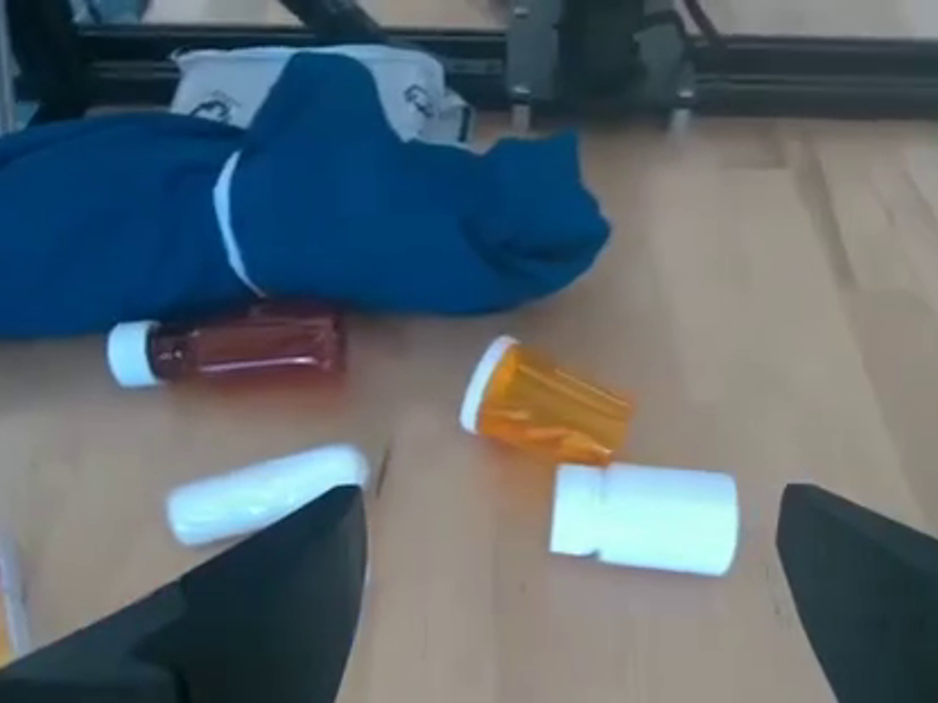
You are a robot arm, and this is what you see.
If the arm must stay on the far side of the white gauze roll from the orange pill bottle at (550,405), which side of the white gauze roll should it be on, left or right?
left
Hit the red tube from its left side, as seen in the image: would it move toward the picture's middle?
yes
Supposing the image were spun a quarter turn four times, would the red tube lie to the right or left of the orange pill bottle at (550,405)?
left
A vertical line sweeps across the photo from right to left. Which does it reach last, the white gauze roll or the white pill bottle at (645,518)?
the white gauze roll
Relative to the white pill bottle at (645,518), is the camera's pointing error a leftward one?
yes
